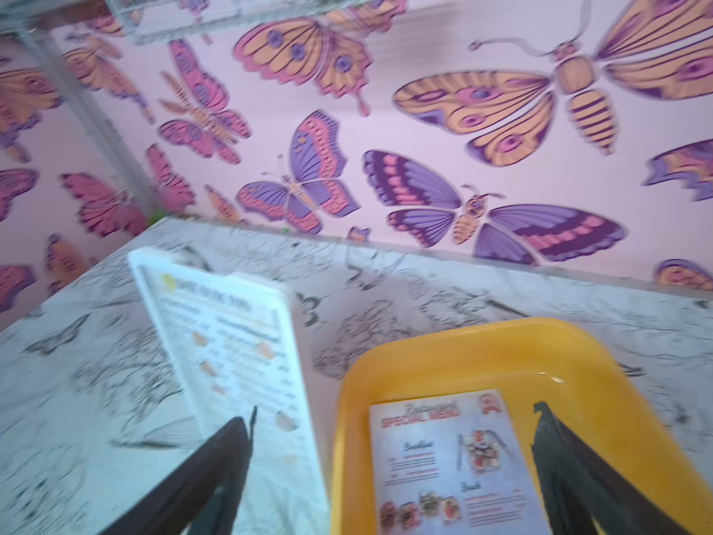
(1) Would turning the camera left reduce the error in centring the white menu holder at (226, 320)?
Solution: yes
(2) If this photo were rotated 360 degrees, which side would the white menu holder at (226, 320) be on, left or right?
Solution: left
